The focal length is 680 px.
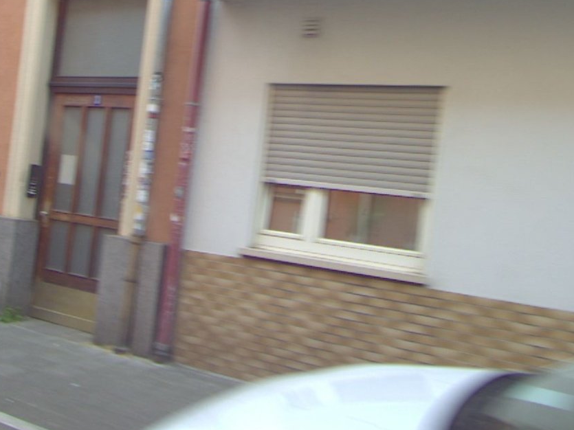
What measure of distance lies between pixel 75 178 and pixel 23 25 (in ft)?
5.65

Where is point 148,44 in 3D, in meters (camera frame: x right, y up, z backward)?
(-1.32, 1.55, -6.33)

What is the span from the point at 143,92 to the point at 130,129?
1.66ft

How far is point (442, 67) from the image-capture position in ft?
17.2

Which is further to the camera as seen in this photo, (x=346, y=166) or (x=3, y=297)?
(x=3, y=297)

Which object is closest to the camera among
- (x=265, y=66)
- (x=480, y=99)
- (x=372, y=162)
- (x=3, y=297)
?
(x=480, y=99)

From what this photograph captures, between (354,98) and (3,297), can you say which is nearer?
(354,98)

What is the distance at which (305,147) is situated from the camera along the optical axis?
18.7ft

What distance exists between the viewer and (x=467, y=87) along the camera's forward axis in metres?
5.15

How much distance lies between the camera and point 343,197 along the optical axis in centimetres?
585

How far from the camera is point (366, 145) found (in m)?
5.46

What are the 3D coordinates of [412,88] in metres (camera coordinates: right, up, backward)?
(0.94, 0.93, -5.32)

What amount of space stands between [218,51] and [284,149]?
1.10m

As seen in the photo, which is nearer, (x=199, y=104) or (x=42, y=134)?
(x=199, y=104)

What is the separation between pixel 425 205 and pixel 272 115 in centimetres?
148

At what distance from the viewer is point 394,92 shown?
5.41 metres

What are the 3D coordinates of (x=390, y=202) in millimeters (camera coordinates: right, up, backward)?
(823, 100, -5630)

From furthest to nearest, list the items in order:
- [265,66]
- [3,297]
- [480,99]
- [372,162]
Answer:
[3,297]
[265,66]
[372,162]
[480,99]

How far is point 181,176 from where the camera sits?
596 cm

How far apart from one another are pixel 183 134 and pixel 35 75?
2093mm

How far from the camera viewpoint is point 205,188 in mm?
6030

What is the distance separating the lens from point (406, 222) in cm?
562

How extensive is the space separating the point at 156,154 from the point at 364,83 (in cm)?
204
